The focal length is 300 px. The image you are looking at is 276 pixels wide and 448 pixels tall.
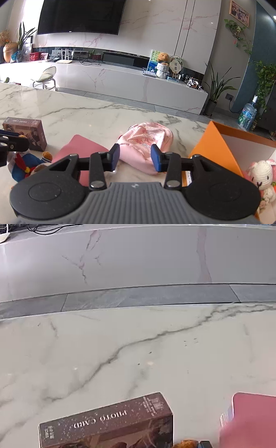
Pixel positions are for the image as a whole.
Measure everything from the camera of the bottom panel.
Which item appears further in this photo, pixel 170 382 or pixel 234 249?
pixel 234 249

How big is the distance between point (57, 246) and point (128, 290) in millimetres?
412

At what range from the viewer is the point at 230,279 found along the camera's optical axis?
1474 millimetres

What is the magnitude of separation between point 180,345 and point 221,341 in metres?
0.05

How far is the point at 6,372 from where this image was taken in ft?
1.09

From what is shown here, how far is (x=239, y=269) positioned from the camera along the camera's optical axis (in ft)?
4.73

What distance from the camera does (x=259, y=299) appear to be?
1351 millimetres

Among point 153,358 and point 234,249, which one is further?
point 234,249

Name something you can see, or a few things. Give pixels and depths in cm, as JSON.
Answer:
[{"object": "table", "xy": [21, 369], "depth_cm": 33.6}]

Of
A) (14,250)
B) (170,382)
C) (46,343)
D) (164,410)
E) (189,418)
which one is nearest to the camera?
(164,410)

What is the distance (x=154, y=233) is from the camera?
4.414ft

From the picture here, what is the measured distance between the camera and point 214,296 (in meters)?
1.38

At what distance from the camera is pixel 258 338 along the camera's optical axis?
35.7 cm

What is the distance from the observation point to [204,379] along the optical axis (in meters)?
0.30

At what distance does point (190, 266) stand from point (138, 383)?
122.3cm

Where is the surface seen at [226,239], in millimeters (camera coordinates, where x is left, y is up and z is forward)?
(-404, 471, 1357)

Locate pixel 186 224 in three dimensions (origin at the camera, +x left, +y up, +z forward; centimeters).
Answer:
(-21.2, 52.5, 134.2)

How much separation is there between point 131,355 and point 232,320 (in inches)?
5.89
